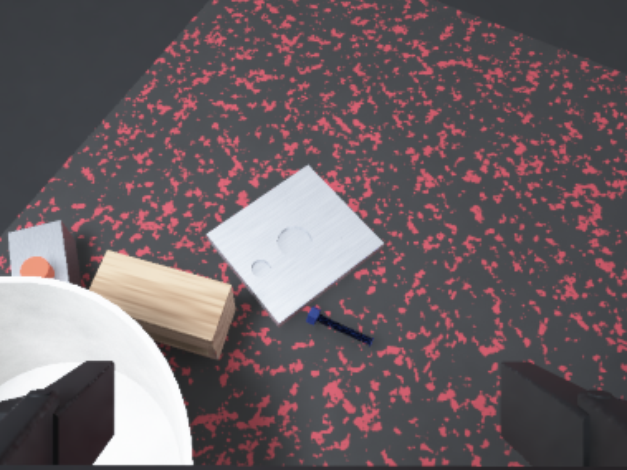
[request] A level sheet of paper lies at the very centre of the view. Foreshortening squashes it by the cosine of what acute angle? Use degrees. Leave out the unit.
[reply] 26
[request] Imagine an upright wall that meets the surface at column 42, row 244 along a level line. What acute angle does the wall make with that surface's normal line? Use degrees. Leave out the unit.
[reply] 0
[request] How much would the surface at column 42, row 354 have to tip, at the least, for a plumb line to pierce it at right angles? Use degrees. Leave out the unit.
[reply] 80
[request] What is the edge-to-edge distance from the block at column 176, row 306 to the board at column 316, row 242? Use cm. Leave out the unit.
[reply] 2
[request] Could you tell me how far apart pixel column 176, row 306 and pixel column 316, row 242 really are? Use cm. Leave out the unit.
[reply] 13
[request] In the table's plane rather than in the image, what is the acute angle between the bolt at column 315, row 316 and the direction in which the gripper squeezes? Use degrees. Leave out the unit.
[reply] 26
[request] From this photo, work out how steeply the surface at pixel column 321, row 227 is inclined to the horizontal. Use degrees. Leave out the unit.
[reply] 0
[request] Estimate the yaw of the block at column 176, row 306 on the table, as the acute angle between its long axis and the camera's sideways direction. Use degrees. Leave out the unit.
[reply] 15
